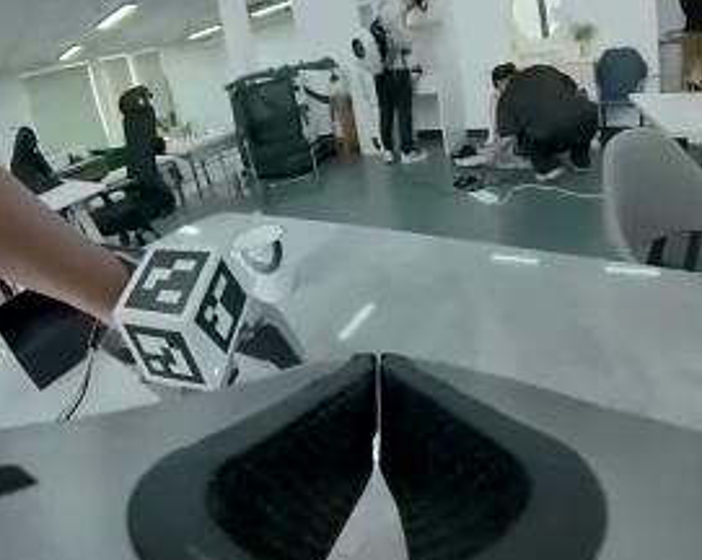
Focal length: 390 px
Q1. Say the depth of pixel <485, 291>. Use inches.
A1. 20.3 inches

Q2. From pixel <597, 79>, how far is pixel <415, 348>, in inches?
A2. 135.3 inches

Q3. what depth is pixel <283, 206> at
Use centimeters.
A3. 318.4 centimeters

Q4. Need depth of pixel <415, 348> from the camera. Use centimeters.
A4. 46.1 centimeters

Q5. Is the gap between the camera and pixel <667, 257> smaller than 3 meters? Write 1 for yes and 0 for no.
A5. 1

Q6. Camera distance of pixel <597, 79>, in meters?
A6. 2.642 meters

